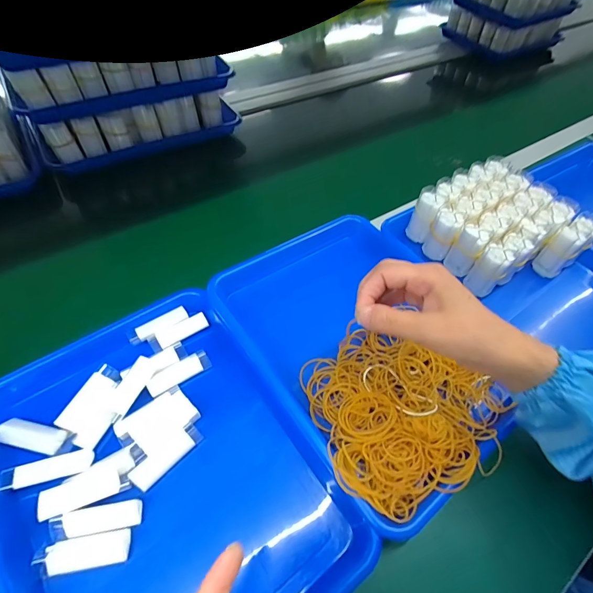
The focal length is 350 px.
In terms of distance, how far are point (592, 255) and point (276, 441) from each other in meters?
0.512

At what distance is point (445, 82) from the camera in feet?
3.798

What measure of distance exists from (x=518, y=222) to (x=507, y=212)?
1.9 centimetres

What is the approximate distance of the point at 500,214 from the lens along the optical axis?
1.435 ft

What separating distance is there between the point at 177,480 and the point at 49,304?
0.382m

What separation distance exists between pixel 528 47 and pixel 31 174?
4.509 feet

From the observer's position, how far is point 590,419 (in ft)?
0.738

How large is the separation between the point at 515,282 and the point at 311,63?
2.111 metres

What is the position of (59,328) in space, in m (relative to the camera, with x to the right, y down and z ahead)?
(-0.359, 0.051, 0.568)

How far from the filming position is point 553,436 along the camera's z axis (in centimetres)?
25.5

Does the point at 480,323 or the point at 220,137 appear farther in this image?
the point at 220,137

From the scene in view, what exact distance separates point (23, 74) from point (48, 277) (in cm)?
27.4

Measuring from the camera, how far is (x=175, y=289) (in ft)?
2.370

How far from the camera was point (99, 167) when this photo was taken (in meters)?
0.638

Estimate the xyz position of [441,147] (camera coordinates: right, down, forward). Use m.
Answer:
(0.573, -0.581, 1.332)

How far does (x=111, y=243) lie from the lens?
0.643 metres

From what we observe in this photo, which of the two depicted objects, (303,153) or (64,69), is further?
(303,153)

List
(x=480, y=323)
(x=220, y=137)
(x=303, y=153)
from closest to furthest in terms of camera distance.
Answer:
(x=480, y=323) < (x=220, y=137) < (x=303, y=153)

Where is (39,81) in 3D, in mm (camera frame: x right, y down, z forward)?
(-352, -297, 527)

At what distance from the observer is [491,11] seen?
953 millimetres

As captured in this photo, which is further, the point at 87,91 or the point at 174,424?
the point at 87,91

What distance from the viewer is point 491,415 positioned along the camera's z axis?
33.8 centimetres

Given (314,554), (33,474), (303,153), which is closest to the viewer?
(314,554)
